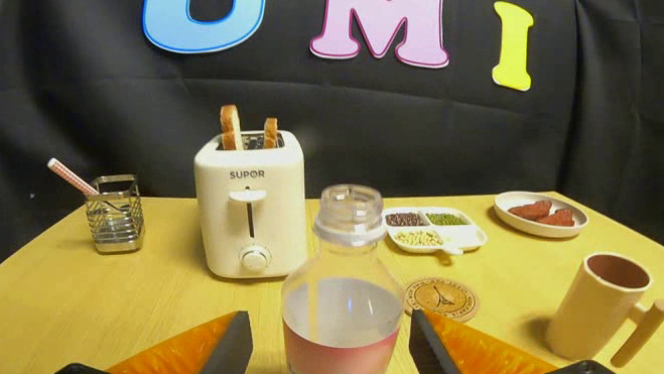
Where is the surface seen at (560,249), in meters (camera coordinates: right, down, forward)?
(0.376, 0.120, 0.441)

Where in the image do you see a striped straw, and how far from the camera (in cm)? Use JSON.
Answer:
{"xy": [71, 176], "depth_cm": 30.4}

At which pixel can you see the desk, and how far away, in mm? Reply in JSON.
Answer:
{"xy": [87, 300], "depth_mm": 264}

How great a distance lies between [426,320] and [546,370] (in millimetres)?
61

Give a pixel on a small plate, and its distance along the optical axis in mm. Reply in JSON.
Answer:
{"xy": [541, 216], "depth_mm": 555}

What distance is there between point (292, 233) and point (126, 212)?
22.4 cm

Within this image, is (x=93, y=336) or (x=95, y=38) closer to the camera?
(x=93, y=336)

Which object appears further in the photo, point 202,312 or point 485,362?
point 202,312

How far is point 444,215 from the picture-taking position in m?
0.558

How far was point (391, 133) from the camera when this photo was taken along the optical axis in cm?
73.9

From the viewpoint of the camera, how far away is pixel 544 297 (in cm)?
32.0

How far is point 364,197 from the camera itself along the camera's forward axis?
133 mm

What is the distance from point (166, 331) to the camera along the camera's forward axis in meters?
0.251

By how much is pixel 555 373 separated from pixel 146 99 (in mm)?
716

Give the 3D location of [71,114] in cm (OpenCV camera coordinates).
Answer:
(-54.9, -17.1, 51.5)

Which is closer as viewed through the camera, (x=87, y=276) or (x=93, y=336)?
(x=93, y=336)

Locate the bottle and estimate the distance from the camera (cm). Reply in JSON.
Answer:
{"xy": [342, 310], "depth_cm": 12.7}

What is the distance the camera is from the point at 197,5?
0.540 m

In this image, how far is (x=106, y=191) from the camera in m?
0.386

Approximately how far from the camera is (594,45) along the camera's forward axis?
0.794 metres

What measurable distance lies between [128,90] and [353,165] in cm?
52.3
